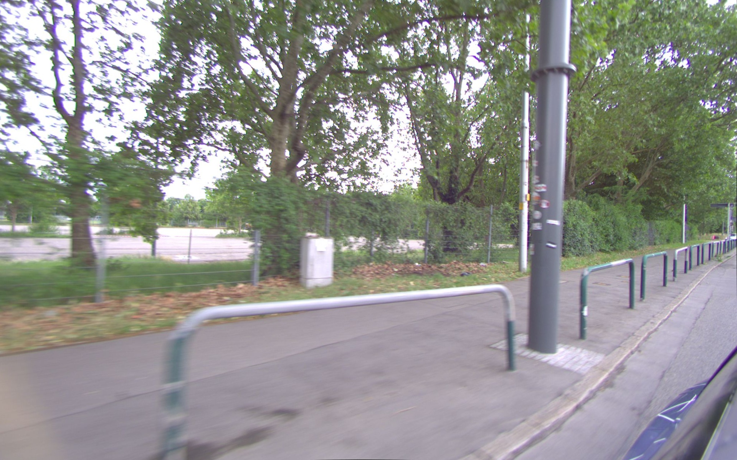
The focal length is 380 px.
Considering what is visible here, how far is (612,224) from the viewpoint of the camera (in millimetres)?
20846

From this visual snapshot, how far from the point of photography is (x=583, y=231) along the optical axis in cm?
1723

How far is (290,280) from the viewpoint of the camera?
312 inches

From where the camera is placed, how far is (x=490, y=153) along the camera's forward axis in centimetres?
1563

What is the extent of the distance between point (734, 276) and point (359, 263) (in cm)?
1251

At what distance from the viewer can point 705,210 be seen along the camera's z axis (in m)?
50.6

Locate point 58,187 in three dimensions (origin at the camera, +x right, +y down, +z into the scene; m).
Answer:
(-4.17, -0.50, 5.21)

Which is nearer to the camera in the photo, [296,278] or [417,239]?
[296,278]

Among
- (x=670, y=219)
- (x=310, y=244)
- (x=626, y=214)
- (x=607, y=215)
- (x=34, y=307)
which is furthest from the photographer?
(x=670, y=219)

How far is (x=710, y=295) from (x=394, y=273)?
24.3 ft

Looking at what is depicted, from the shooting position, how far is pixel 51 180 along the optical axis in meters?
5.12

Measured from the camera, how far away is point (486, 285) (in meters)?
8.70

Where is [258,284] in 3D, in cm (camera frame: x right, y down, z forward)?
(-203, 109, 734)

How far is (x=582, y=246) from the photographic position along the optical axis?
17048mm

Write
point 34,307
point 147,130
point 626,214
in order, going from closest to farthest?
point 34,307
point 147,130
point 626,214

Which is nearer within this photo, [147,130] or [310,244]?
[310,244]

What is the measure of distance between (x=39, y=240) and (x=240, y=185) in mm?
2918

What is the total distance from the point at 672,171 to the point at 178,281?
102ft

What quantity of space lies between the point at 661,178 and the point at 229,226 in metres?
30.0

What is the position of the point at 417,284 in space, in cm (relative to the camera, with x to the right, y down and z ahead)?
(113, 121, 808)

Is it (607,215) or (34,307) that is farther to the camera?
(607,215)

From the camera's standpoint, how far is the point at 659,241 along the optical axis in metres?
32.2

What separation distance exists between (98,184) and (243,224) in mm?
2317
